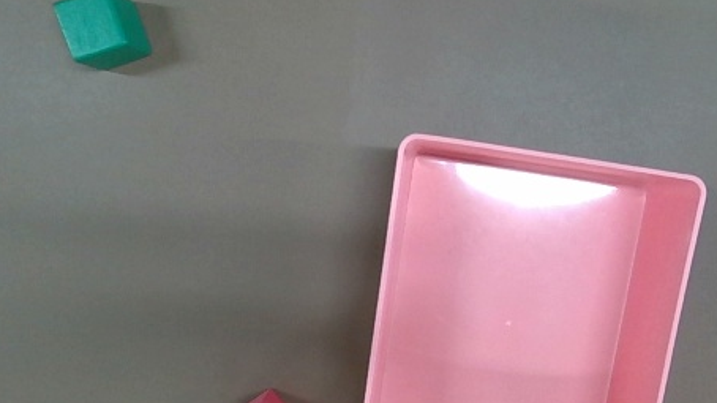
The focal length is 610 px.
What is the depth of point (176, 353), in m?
0.590
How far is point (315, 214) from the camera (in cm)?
57.2
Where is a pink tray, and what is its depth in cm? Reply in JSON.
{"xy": [536, 267], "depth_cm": 57.6}
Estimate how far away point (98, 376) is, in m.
0.594
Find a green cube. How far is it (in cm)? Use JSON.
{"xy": [100, 19], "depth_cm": 50.0}
